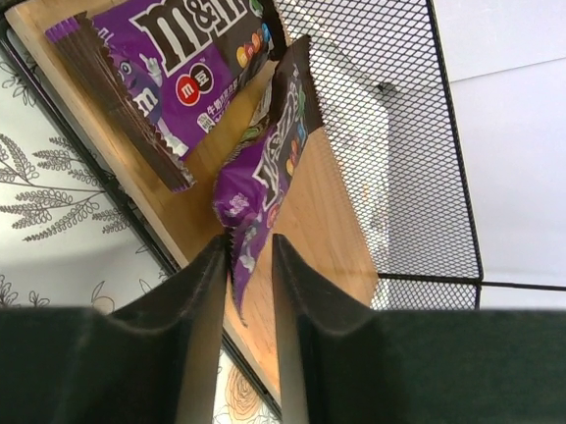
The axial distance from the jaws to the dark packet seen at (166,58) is 0.045 m.
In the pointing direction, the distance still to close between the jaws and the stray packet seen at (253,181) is 0.014 m.
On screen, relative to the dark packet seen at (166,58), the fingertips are lower.
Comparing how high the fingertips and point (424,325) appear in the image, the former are higher.
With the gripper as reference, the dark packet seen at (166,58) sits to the left.
